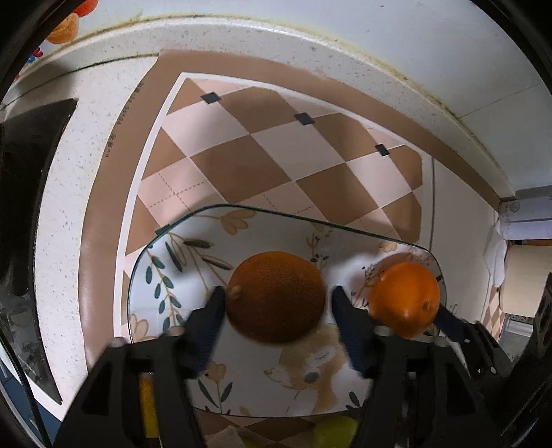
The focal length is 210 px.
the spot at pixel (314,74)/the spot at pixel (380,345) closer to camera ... The spot at pixel (380,345).
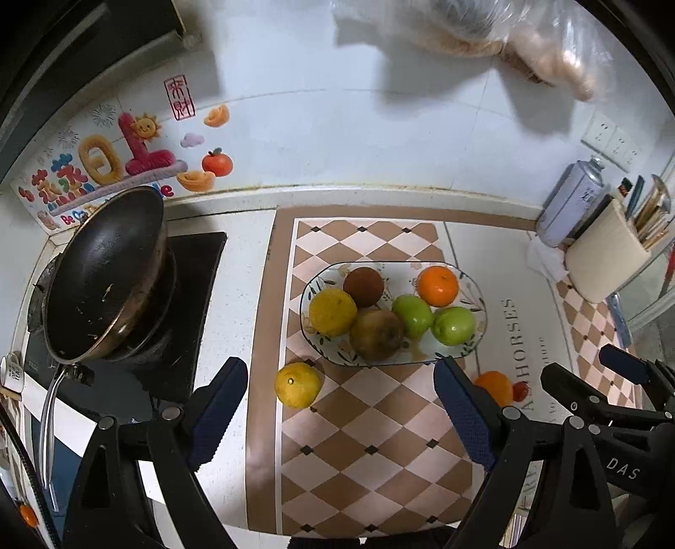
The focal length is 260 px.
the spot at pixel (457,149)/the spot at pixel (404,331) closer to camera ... The spot at pixel (404,331).
